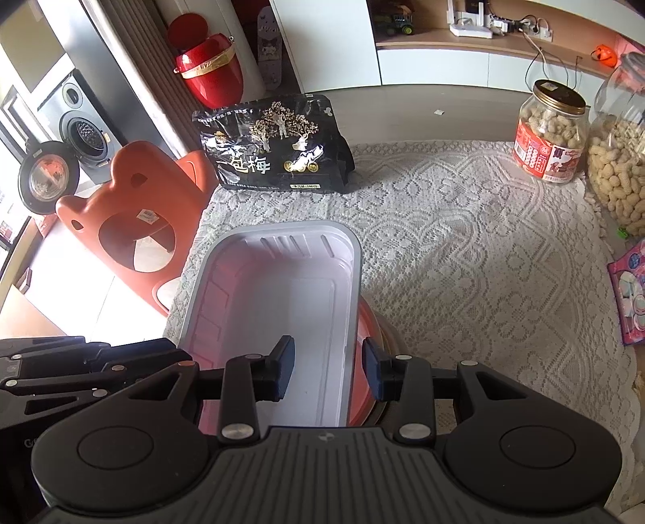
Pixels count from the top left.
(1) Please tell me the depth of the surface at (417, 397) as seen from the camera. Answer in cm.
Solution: 7.0 cm.
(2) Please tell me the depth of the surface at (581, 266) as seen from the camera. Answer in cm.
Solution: 29.7 cm.
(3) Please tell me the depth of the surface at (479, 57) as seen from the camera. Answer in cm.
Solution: 108.3 cm.
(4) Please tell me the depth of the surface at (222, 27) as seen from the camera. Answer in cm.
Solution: 103.6 cm.
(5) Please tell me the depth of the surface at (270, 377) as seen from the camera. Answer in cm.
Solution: 9.4 cm.
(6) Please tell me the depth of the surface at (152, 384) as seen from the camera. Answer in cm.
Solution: 7.3 cm.
